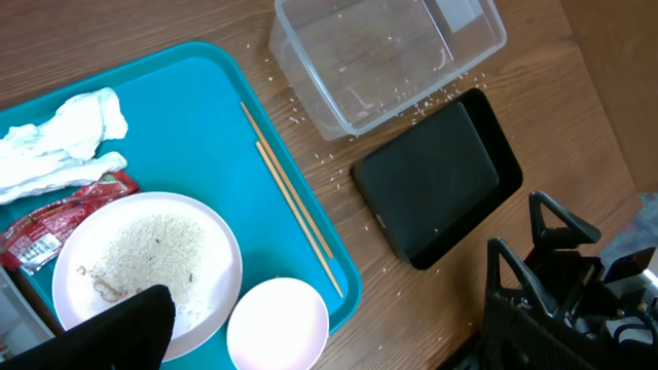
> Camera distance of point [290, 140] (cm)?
That's 46.2 centimeters.
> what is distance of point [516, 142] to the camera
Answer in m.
That's 0.619 meters.
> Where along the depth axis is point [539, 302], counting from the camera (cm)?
I'd say 30.6 centimeters.
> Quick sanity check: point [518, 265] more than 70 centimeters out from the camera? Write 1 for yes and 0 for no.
0
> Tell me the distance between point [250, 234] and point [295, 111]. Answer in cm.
Approximately 18.0 centimeters.
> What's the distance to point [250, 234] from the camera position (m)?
It's about 0.429 meters away.
